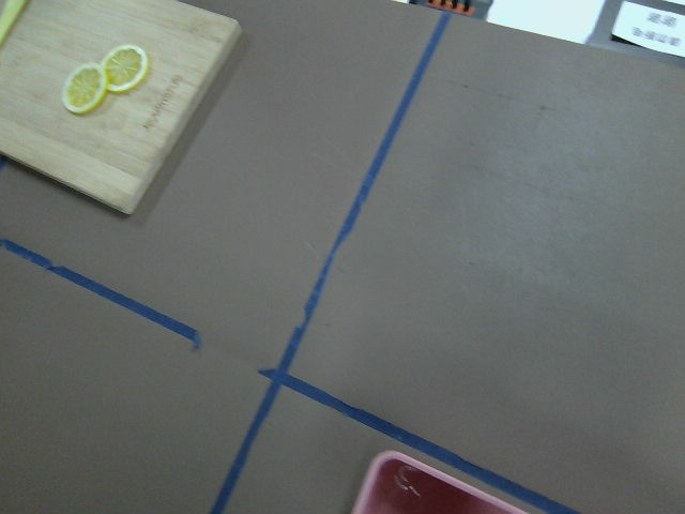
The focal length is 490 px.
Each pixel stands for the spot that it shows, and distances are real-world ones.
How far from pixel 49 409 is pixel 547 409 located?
0.441m

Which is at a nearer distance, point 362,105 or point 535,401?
point 535,401

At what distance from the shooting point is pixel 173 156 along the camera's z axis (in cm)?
51.7

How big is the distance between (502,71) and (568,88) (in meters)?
0.065

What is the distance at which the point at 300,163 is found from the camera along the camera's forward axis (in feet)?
1.620

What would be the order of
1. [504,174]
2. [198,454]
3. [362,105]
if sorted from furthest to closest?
[362,105] → [504,174] → [198,454]

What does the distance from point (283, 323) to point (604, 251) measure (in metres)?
0.287

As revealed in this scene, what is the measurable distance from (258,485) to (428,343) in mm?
185

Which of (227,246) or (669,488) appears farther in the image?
(227,246)

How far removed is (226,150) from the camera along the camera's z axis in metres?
0.511

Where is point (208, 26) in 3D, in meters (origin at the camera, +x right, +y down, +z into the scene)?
(-0.150, -0.253, 0.546)

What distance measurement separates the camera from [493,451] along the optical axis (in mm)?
391

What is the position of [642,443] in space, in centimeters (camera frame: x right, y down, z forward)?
(22.8, 14.4, 37.7)

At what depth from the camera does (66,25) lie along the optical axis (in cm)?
58.1

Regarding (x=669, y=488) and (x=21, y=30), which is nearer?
(x=669, y=488)

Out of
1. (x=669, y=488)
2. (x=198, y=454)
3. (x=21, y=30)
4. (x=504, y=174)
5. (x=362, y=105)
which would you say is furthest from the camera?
(x=21, y=30)

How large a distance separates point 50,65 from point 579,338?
0.623 metres

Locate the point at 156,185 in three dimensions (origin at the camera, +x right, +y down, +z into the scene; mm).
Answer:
(-193, -72, 510)

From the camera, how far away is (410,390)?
0.414 metres

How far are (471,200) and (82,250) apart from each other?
389 mm

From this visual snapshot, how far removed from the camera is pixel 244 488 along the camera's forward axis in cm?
41.1

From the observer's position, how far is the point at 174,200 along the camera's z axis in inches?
19.81

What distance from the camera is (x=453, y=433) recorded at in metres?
0.399
